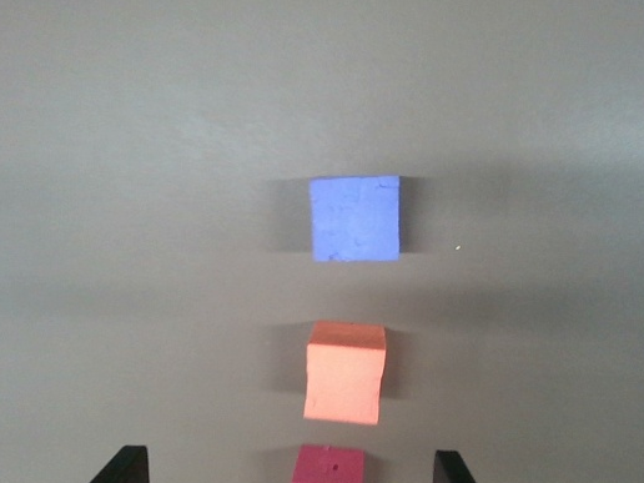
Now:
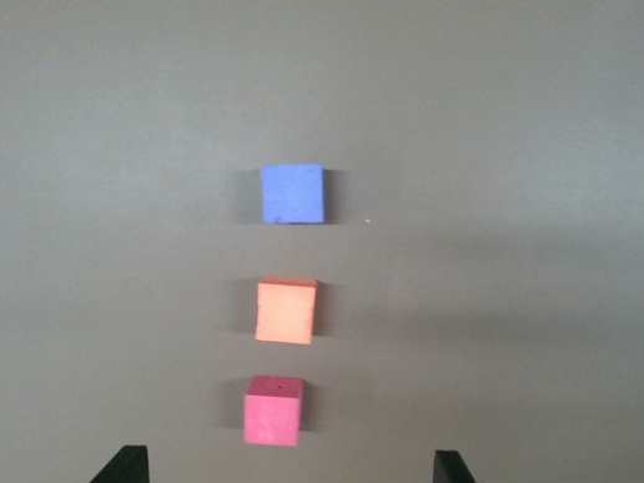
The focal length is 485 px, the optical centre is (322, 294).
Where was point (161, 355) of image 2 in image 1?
[183, 416]
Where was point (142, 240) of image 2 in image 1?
[153, 273]
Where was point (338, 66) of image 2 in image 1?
[422, 23]
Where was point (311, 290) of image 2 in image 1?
[380, 353]
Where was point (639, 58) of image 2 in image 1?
out of view
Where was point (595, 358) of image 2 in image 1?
out of view
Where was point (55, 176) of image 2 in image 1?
[37, 191]
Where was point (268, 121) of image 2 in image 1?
[319, 109]
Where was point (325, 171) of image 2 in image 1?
[402, 182]
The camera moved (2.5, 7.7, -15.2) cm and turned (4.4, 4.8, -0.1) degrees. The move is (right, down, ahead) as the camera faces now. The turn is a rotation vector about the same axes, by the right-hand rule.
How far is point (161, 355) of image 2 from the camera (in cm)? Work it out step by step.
Same point in image 1: (183, 416)
Lens distortion: small
With the camera's turn undone = (183, 416) rotated by (-4.4, -4.8, 0.1) degrees = (134, 460)
Disparity in y = 460 - 355 = 105 px
Pixels from centre = 460 - 294 = 166 px
Depth = (focal length × move down - pixels from centre × move ahead) / disparity = (485 × 7.7 - 166 × (-15.2)) / 105 = (3734.5 - (-2523.2)) / 105 = 6257.7 / 105 = 59.6 cm
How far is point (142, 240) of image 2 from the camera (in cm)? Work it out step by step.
Same point in image 1: (153, 273)
Lens distortion: small
With the camera's turn undone = (153, 273) rotated by (-4.4, -4.8, 0.1) degrees = (106, 310)
Disparity in y = 310 - 240 = 70 px
Pixels from centre = 310 - 294 = 16 px
Depth = (focal length × move down - pixels from centre × move ahead) / disparity = (485 × 7.7 - 16 × (-15.2)) / 70 = (3734.5 - (-243.2)) / 70 = 3977.7 / 70 = 56.8 cm
